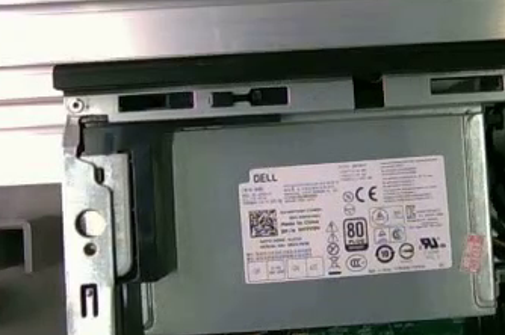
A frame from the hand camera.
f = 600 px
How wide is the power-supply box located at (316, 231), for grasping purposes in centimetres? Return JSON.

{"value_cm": 7.6}

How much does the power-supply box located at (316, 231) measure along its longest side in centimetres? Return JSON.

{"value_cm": 11.6}

